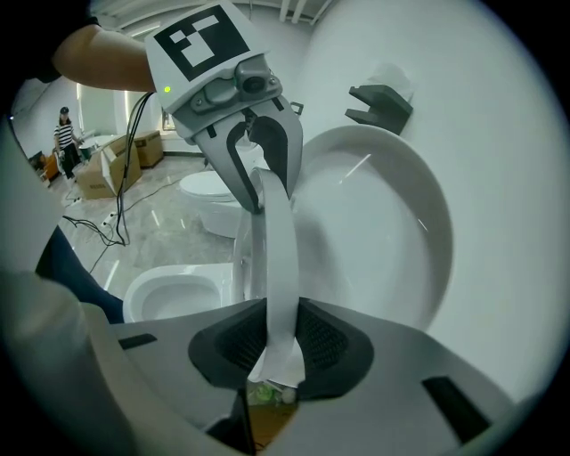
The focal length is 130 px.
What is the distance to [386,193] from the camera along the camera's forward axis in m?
0.11

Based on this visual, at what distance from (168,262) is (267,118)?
1.19 meters

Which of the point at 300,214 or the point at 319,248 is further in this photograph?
the point at 300,214

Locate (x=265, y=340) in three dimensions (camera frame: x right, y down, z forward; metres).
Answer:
(-0.015, 0.085, 0.085)

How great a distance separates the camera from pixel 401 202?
0.324 feet

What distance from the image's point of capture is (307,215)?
0.23m

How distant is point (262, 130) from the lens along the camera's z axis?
13.5 centimetres

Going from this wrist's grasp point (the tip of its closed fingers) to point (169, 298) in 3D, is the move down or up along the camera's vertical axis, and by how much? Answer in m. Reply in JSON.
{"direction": "down", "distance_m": 0.260}

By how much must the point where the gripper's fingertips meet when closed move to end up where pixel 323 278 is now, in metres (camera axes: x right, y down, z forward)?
(0.060, 0.014, 0.070)

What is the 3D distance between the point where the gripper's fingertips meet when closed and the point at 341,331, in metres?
0.07

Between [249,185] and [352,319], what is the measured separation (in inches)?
5.33

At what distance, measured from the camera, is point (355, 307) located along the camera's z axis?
0.404 ft

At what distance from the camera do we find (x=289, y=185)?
0.14 meters

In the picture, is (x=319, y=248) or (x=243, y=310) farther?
(x=319, y=248)

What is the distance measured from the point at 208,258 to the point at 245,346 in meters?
1.07

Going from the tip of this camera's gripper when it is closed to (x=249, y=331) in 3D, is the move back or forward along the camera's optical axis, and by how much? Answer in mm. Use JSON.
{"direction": "back", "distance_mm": 38}

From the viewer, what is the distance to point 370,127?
3.92 inches

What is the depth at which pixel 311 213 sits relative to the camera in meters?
0.22

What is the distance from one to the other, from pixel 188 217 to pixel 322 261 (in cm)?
141.2

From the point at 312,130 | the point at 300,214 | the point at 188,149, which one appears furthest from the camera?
the point at 188,149

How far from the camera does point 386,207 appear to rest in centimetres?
11.2

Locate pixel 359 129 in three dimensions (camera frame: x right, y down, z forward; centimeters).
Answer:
(8.0, -11.0, 11.5)

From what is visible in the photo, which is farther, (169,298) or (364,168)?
(169,298)

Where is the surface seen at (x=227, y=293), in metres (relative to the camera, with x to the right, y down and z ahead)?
(-0.212, 0.231, 0.441)

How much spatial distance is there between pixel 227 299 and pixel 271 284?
44.3 centimetres

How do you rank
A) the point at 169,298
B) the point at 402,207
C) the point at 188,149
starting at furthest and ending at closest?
the point at 188,149
the point at 169,298
the point at 402,207

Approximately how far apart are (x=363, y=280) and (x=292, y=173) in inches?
5.32
